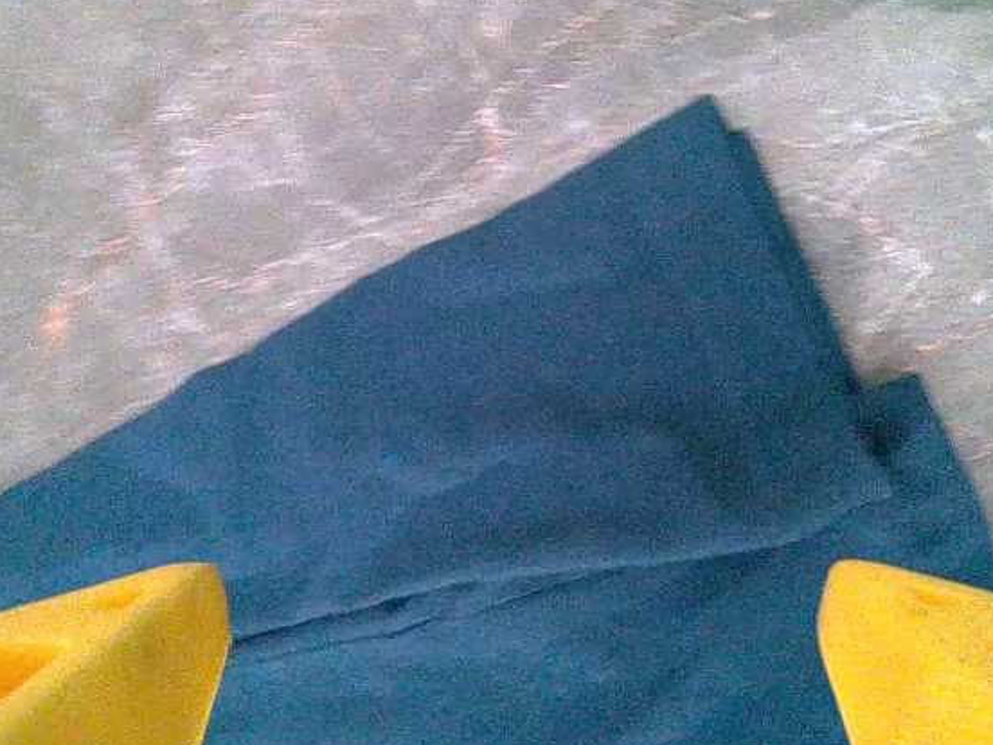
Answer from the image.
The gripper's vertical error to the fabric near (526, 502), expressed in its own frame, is 6.3 centimetres down.
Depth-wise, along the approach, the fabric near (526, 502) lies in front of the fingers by 9.5 centimetres.
